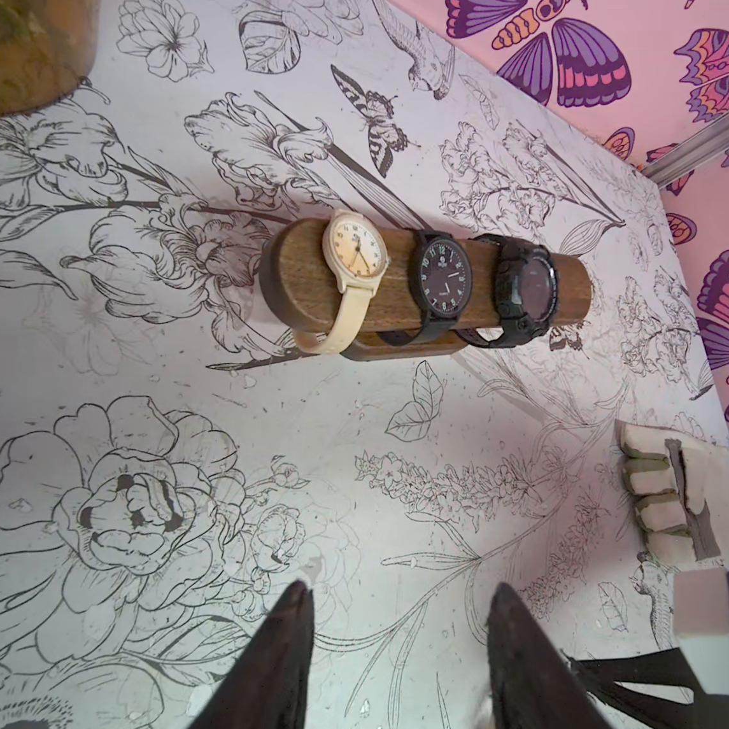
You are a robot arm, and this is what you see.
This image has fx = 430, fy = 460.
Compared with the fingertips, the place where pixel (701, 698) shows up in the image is lower.
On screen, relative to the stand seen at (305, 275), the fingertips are lower.
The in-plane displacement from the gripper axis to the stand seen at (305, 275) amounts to 44 mm to the left and 35 mm up.
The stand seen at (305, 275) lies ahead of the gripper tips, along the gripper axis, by 124 mm.
